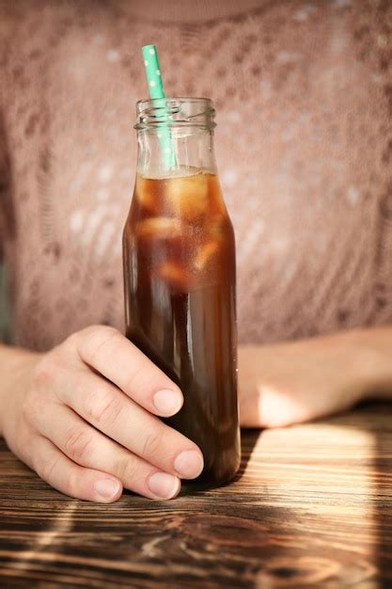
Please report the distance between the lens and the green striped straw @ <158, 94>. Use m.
Approximately 0.576 metres
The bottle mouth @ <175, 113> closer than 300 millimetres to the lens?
No
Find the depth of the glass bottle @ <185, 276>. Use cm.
Approximately 55.7 centimetres
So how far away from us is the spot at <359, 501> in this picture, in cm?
Approximately 55.5 centimetres
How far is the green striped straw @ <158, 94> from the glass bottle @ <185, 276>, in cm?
Approximately 10.1 centimetres
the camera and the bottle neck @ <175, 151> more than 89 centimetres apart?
No
